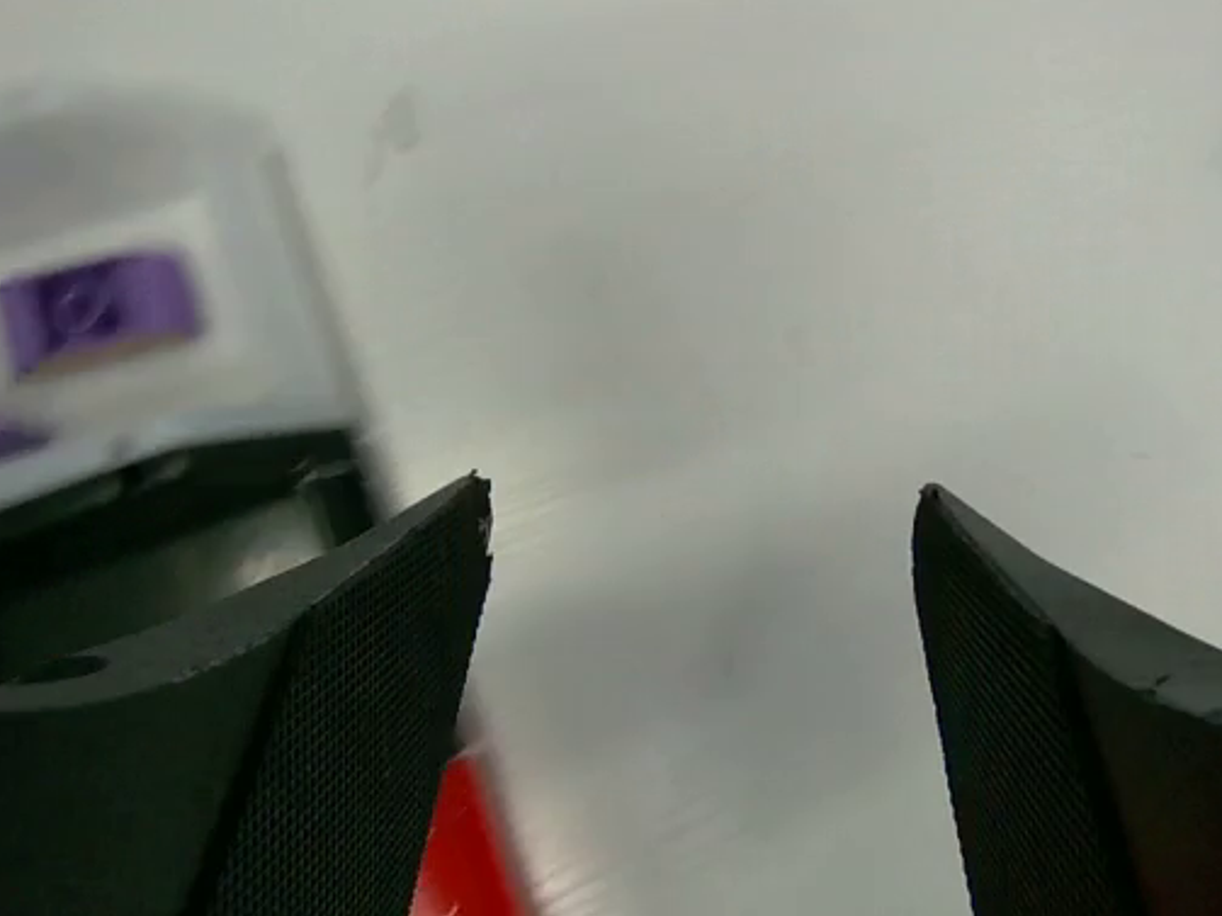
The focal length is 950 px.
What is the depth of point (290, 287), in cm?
36.6
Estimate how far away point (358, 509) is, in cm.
32.5
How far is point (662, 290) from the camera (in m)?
0.395
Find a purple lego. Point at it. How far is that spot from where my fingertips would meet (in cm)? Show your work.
Where the fingertips would meet: at (697, 500), depth ≈ 14.9 cm
Purple lego: at (66, 319), depth ≈ 32.8 cm
Forward = object depth - fingertip depth = 32.8 - 14.9 = 17.9 cm
Right of the fingertips ≈ -22.7 cm
Down from the fingertips ≈ -4.1 cm
Distance = √(forward² + right² + down²) = √(17.9² + (-22.7)² + (-4.1)²) = 29.2 cm
